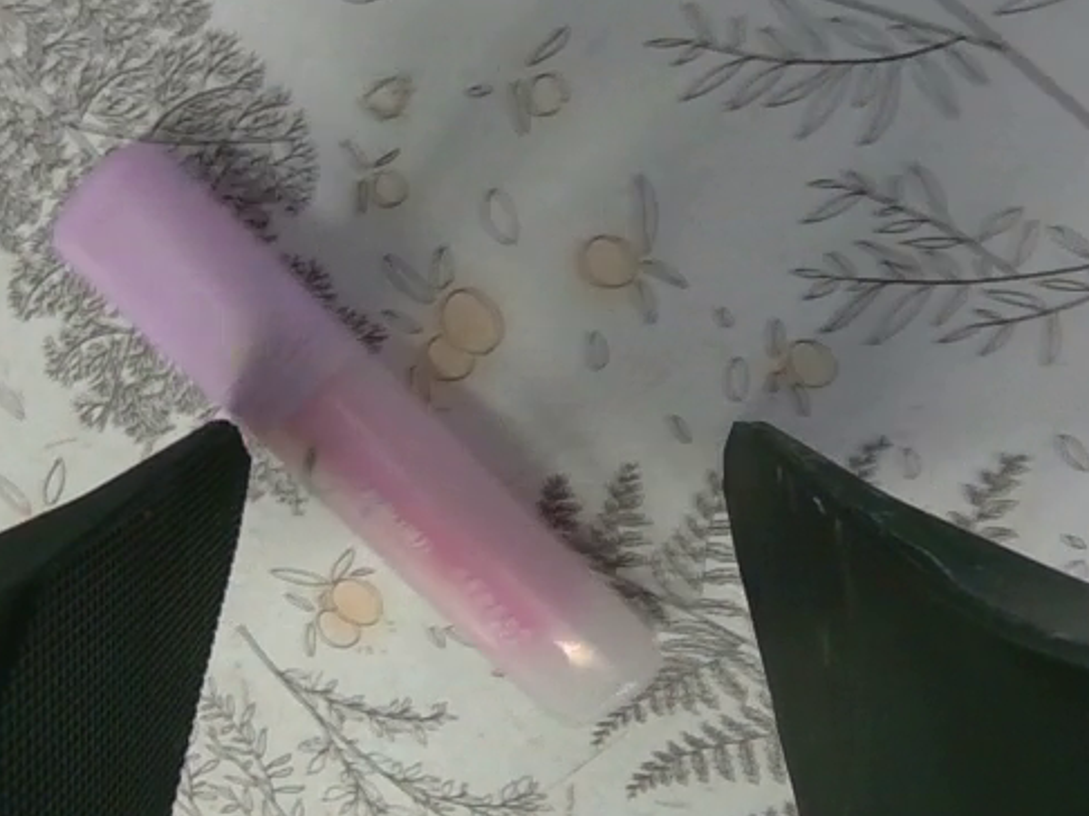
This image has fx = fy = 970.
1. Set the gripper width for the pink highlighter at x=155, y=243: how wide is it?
2.1cm
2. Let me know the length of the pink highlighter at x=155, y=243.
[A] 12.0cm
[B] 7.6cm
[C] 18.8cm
A
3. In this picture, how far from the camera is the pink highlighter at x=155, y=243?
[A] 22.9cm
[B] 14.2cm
B
